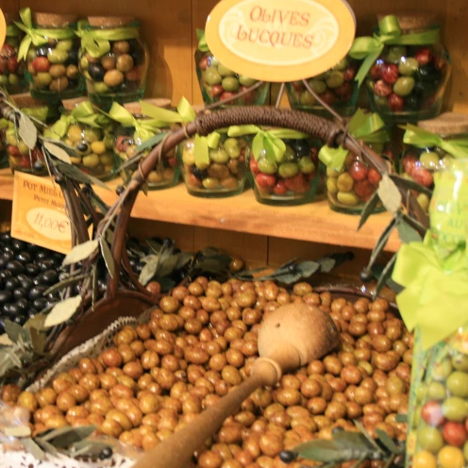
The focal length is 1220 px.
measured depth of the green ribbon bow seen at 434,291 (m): 1.00
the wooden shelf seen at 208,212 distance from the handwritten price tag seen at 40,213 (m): 0.20
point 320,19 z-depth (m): 1.17
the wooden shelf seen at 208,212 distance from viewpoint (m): 1.40
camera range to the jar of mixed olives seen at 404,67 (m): 1.31
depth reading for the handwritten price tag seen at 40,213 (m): 1.44
